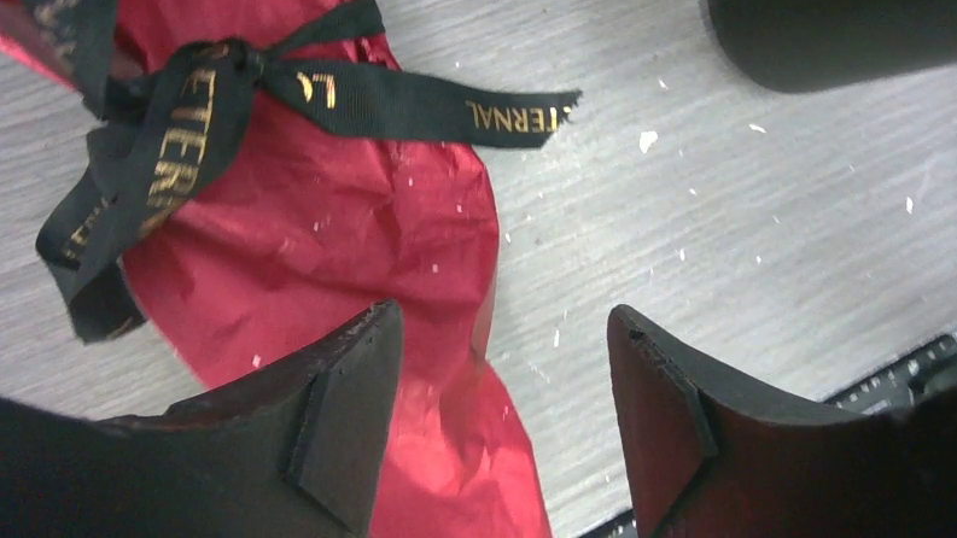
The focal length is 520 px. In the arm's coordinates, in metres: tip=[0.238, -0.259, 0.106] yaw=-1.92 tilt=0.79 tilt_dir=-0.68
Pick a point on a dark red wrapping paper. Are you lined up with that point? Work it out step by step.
Dark red wrapping paper: at (343, 223)
Where the gripper would land, going straight down: (469, 287)
Offset right in the picture ≈ -0.042 m
Offset up in the picture ≈ 0.023 m
Picture right, in the arm's axes = (cos(yaw), sin(yaw)) = (cos(-1.92), sin(-1.92)) = (-0.342, -0.940)
Picture up, in the arm's axes = (-sin(yaw), cos(yaw)) = (0.940, -0.342)
Move = offset right × picture right + offset up × picture up = -0.042 × (-0.342, -0.940) + 0.023 × (0.940, -0.342) = (0.036, 0.032) m
Target = tip + move = (0.238, -0.259) + (0.036, 0.032) = (0.274, -0.227) m
Distance to move = √(0.036² + 0.032²) = 0.048 m
Lined up (within 0.02 m)? 0.048 ≥ 0.02, so no
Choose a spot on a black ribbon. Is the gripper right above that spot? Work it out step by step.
Black ribbon: at (175, 112)
Where the gripper would land, going straight down: (469, 287)
Offset right in the picture ≈ -0.083 m
Offset up in the picture ≈ 0.055 m
Picture right, in the arm's axes = (cos(yaw), sin(yaw)) = (cos(-1.92), sin(-1.92)) = (-0.342, -0.940)
Picture up, in the arm's axes = (-sin(yaw), cos(yaw)) = (0.940, -0.342)
Move = offset right × picture right + offset up × picture up = -0.083 × (-0.342, -0.940) + 0.055 × (0.940, -0.342) = (0.080, 0.059) m
Target = tip + move = (0.238, -0.259) + (0.080, 0.059) = (0.318, -0.200) m
Distance to move = √(0.080² + 0.059²) = 0.099 m
Lined up (within 0.02 m)? 0.099 ≥ 0.02, so no
